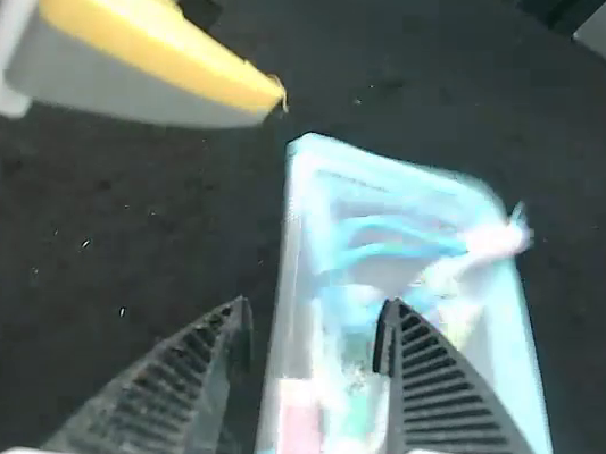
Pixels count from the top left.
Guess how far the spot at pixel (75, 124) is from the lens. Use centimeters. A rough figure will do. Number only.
28
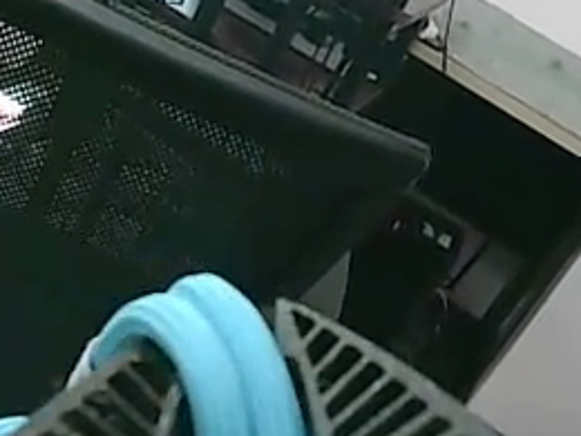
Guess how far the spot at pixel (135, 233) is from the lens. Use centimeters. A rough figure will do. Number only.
63
